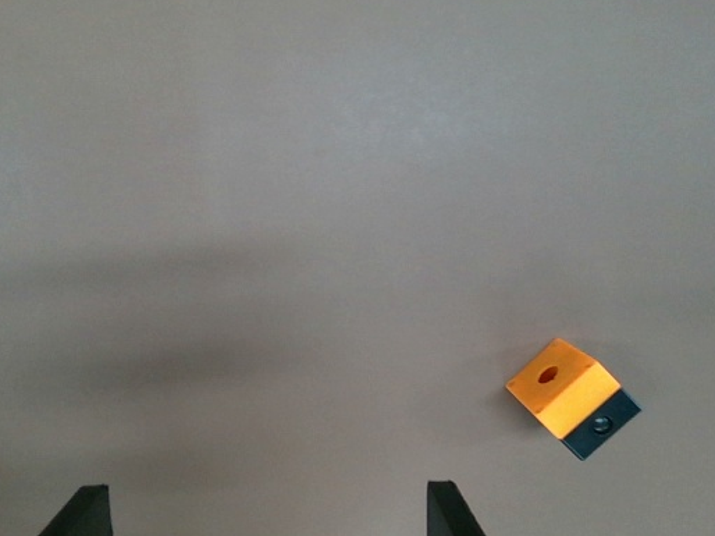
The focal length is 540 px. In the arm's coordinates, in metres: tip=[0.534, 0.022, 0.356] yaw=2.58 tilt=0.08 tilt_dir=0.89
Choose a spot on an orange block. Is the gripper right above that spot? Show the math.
Orange block: pixel (566, 394)
Spot straight below the gripper: (293, 284)
Offset right in the picture: about 0.240 m
Offset up in the picture: about -0.090 m
Picture right, in the arm's axes = (cos(yaw), sin(yaw)) = (cos(2.58), sin(2.58)) = (-0.846, 0.533)
Picture up, in the arm's axes = (-sin(yaw), cos(yaw)) = (-0.533, -0.846)
Move = offset right * picture right + offset up * picture up = 0.240 * (-0.846, 0.533) + (-0.090) * (-0.533, -0.846) = (-0.155, 0.204) m
Target = tip + move = (0.534, 0.022) + (-0.155, 0.204) = (0.379, 0.226) m
Length of the move = sqrt((-0.155)^2 + 0.204^2) = 0.256 m
Lined up (within 0.02 m)? 0.256 >= 0.02, so no
